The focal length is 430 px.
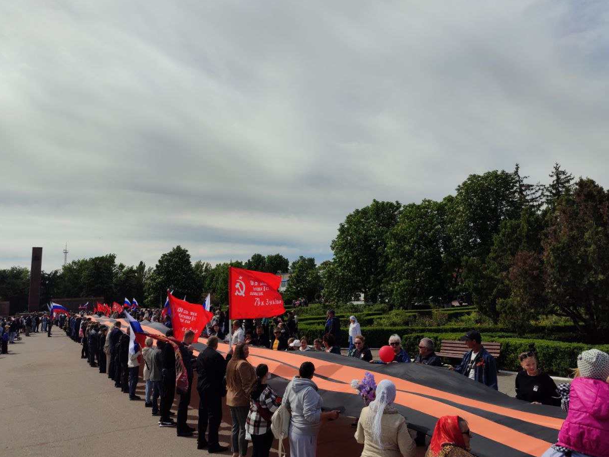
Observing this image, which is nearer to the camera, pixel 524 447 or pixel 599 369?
pixel 599 369

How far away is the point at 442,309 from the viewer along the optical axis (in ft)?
119

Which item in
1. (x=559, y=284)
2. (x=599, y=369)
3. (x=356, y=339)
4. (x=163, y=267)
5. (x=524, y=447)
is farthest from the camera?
(x=163, y=267)

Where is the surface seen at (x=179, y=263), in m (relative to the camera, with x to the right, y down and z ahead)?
(-21.31, 5.94, 72.66)

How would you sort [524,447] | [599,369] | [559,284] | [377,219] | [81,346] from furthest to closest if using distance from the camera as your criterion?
[377,219] > [81,346] > [559,284] > [524,447] > [599,369]

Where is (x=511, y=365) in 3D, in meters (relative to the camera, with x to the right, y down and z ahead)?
(6.84, 4.53, 14.06)

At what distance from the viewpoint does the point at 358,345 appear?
9275 millimetres

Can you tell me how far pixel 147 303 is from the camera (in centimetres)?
7135

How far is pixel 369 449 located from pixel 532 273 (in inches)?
573

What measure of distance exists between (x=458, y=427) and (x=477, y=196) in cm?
3926

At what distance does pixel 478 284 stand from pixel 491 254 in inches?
79.9

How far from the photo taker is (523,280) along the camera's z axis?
16679 millimetres

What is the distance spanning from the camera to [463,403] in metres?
5.62

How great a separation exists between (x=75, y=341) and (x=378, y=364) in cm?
3092

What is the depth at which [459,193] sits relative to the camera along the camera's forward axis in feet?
136

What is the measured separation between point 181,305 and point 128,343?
426cm

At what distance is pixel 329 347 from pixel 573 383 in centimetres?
720

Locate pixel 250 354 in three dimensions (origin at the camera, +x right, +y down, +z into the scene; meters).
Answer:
(-1.20, 2.80, 9.45)

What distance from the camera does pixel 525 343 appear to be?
45.0 ft

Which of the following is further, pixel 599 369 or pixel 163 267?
pixel 163 267

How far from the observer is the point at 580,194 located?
16927 mm

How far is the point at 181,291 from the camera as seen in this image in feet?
233

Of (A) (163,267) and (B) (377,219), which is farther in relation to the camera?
(A) (163,267)
